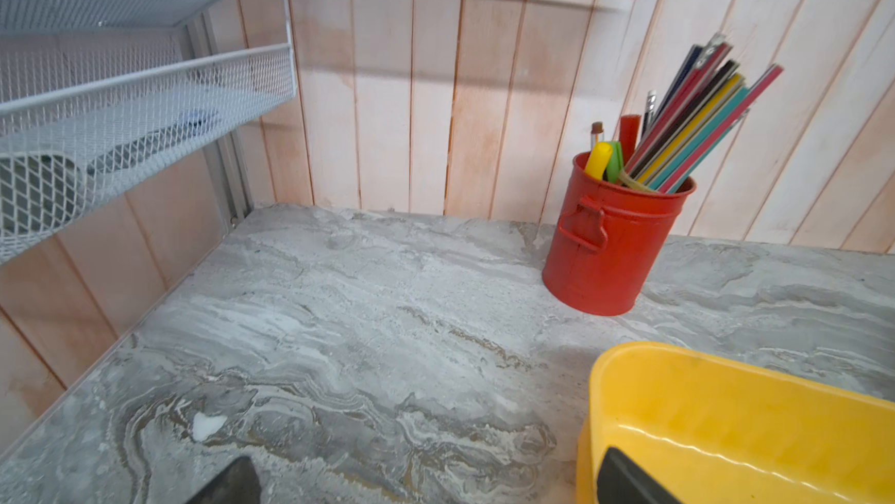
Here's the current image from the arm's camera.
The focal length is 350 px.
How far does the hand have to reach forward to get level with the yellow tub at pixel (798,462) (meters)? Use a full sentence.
The remaining forward travel before the fingers are even with the yellow tub at pixel (798,462) is 0.074 meters.
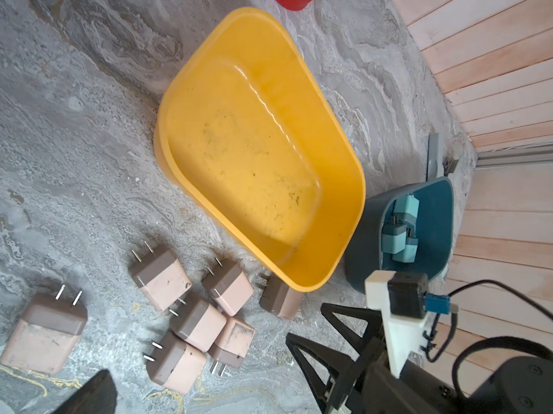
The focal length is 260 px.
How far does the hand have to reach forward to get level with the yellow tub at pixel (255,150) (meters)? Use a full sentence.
The remaining forward travel before the fingers are even with the yellow tub at pixel (255,150) is 0.239 meters.
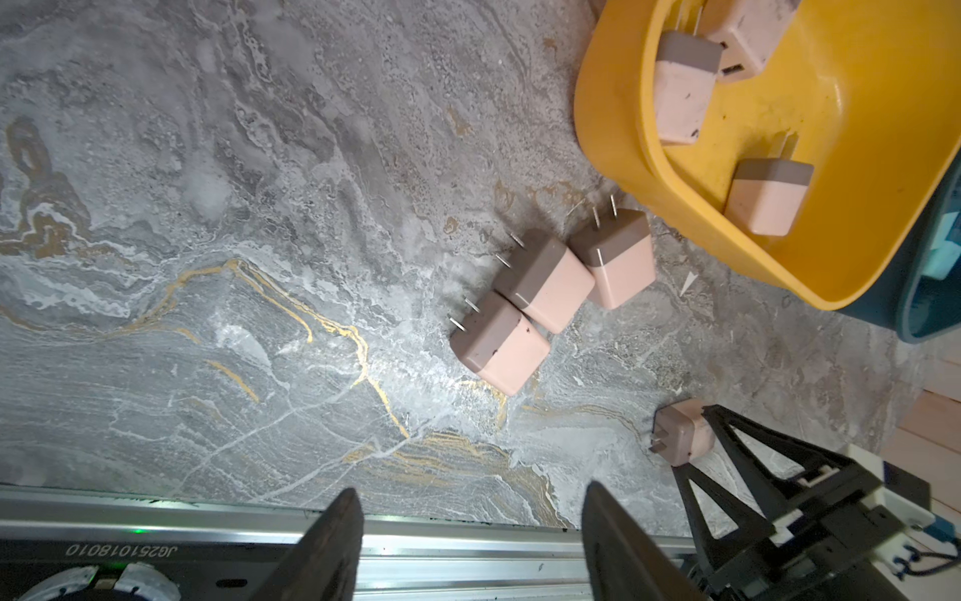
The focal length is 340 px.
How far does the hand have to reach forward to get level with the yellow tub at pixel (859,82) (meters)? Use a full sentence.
The remaining forward travel before the fingers are even with the yellow tub at pixel (859,82) is 0.212 meters.
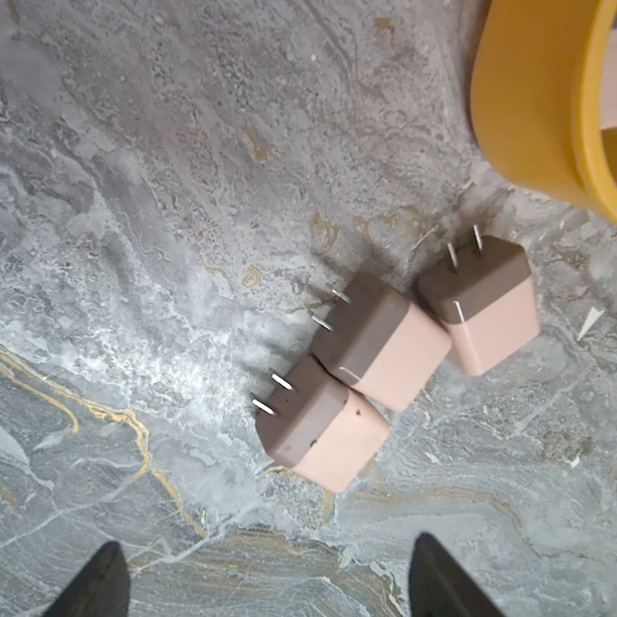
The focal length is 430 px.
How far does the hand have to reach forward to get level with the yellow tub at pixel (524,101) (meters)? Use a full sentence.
The remaining forward travel before the fingers are even with the yellow tub at pixel (524,101) is 0.092 meters.
